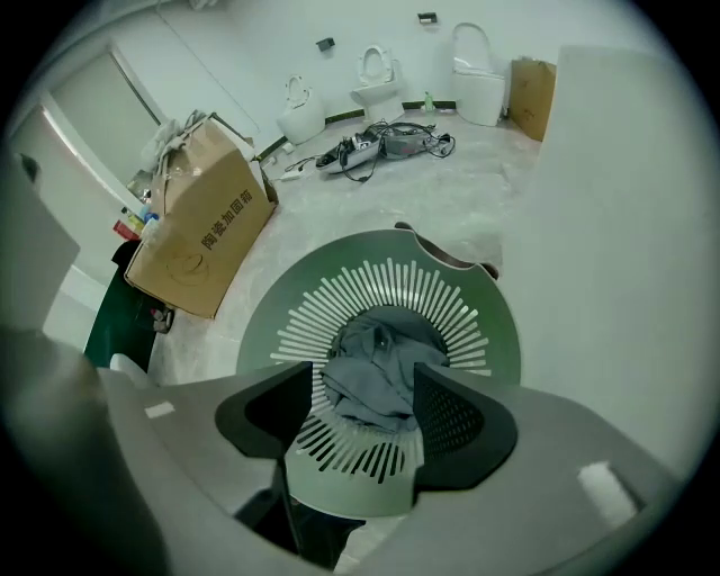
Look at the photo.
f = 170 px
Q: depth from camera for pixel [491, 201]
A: Maybe 562 millimeters.
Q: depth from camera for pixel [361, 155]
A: Maybe 820 millimeters.
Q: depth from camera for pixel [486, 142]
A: Maybe 786 millimeters.
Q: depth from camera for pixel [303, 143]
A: Maybe 1613 millimeters.
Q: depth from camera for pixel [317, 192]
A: Maybe 895 millimeters.
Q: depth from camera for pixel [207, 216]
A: Maybe 567 millimeters.
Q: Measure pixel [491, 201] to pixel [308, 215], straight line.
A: It's about 838 millimeters.
